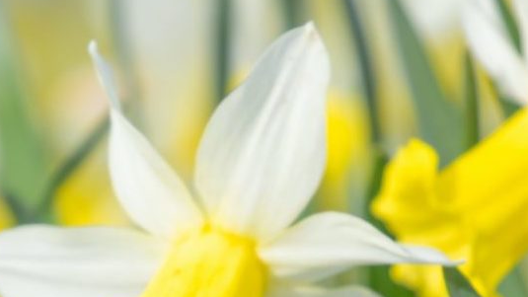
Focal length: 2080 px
From the image, the width of the white petal seen at (267,139) is estimated at 2.1 cm.
The length of the white petal seen at (267,139) is about 3.7 cm.
In camera coordinates, the white petal seen at (267,139) has a depth of 35.1 cm.
